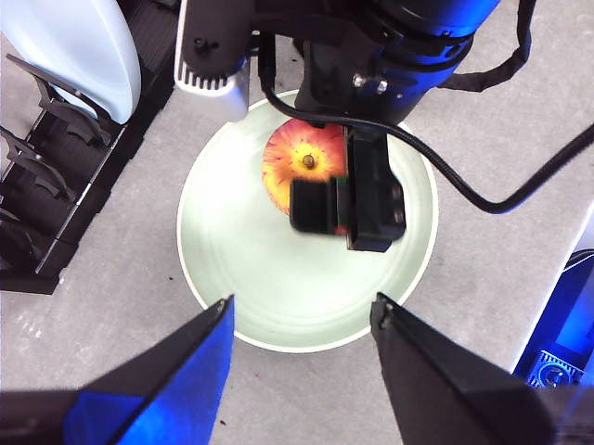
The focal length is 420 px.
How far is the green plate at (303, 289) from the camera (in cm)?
32.4
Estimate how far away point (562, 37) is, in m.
0.310
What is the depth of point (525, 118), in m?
0.305
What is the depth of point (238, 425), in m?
0.316
